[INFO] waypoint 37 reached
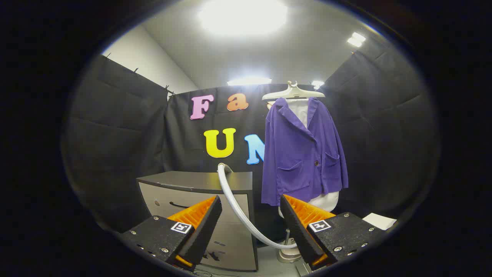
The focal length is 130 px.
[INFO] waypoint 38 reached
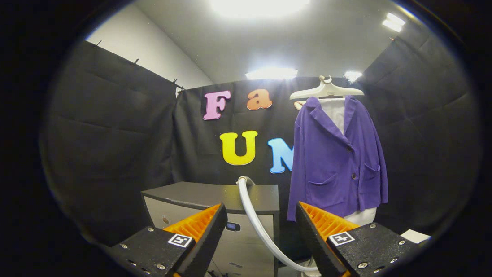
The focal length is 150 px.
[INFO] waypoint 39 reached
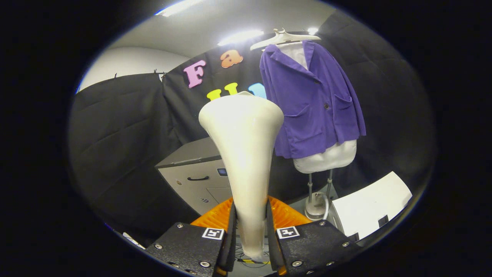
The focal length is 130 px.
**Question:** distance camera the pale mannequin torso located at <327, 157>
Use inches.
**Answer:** 18.7 inches

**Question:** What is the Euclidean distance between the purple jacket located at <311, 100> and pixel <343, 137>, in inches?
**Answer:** 8.7 inches

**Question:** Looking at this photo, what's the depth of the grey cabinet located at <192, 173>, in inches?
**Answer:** 17.2 inches

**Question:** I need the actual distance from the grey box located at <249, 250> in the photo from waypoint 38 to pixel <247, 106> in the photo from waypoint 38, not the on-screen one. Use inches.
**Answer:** 45.9 inches

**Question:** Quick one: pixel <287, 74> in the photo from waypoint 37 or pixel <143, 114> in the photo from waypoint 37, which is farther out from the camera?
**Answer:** Pixel <287, 74> in the photo from waypoint 37

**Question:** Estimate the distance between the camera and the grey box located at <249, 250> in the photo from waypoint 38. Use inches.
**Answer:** 13.0 inches

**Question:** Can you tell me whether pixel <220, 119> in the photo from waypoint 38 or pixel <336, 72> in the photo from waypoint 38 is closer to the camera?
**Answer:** Pixel <220, 119> in the photo from waypoint 38

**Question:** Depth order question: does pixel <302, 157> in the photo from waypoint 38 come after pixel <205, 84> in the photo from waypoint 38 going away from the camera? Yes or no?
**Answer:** No

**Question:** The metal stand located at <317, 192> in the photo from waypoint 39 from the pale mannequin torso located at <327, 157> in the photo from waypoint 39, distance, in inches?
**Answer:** 28.1 inches

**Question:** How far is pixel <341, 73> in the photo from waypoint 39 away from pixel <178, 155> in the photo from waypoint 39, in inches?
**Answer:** 34.2 inches

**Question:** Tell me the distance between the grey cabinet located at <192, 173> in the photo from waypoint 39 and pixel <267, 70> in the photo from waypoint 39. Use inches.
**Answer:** 22.4 inches

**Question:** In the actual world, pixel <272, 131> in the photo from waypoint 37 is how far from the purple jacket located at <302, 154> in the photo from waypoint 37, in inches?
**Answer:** 7.1 inches

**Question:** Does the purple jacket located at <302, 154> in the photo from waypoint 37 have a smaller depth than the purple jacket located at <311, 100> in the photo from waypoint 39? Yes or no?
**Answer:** No

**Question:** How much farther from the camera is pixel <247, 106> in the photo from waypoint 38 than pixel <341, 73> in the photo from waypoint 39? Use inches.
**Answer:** 35.5 inches

